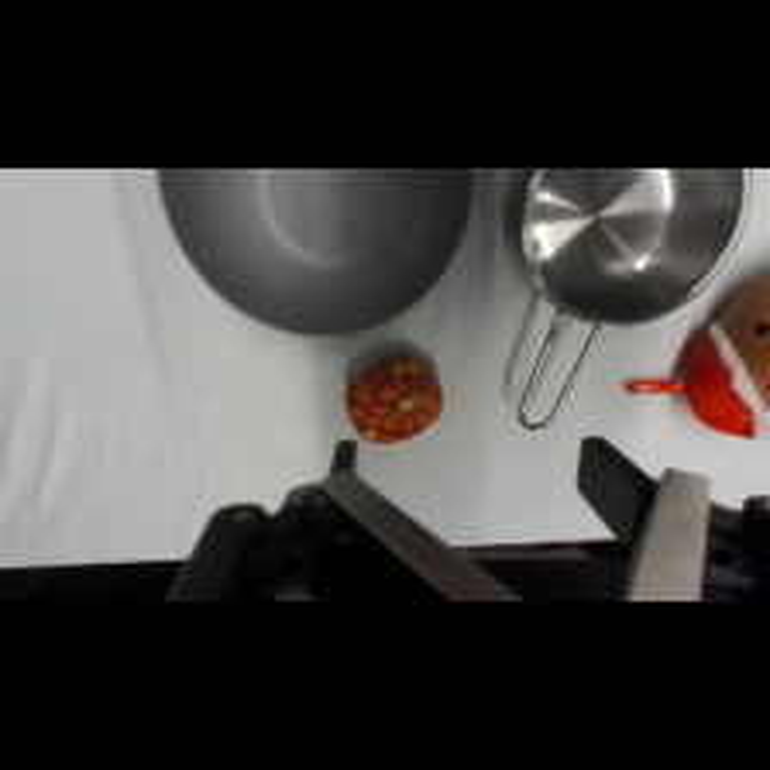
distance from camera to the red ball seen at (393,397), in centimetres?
Estimated at 29.2 cm.
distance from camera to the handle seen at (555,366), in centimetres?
Estimated at 33.3 cm.
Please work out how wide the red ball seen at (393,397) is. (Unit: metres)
Close to 0.067 m.
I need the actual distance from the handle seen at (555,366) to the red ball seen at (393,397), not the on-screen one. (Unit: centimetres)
Around 13.8 cm, point to point.
